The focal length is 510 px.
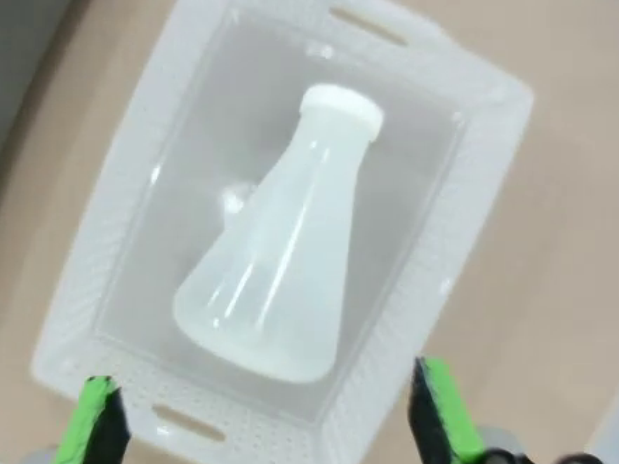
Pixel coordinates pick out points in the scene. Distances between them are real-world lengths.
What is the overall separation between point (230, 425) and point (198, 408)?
0.085 feet

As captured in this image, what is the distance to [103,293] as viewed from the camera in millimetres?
346

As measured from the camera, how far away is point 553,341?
0.377 metres

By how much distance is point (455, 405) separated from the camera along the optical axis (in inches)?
4.56

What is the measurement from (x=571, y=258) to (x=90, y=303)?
0.368m

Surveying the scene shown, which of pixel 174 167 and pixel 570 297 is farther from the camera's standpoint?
pixel 570 297

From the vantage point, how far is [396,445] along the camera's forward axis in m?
0.377

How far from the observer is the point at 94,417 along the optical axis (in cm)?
10.8

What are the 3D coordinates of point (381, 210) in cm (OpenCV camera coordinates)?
(5.1, -1.5, 35.8)

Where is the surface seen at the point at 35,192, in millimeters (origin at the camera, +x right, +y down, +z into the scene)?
(-203, -32, 341)

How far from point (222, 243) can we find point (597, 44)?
0.342 m

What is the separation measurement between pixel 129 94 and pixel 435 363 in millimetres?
296

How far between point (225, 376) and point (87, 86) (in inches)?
9.41

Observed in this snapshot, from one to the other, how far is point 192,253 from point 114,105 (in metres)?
0.122

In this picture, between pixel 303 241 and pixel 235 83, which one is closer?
pixel 303 241

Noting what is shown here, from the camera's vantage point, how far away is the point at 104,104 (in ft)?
1.115

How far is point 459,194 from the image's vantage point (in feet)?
1.053

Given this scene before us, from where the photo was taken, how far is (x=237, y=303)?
27.6 cm

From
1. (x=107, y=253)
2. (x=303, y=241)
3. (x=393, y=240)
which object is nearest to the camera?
(x=303, y=241)

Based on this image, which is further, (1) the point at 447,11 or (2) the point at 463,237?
(1) the point at 447,11

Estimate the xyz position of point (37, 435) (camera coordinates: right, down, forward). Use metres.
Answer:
(-0.226, 0.169, 0.357)

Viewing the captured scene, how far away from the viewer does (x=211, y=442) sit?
11.77 inches

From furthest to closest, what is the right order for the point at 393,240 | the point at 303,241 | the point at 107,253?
1. the point at 393,240
2. the point at 107,253
3. the point at 303,241
